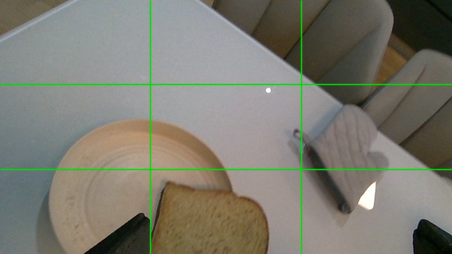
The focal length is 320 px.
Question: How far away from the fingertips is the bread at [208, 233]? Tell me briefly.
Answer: Distance from the fingertips to the bread at [208, 233]: 29.2 cm.

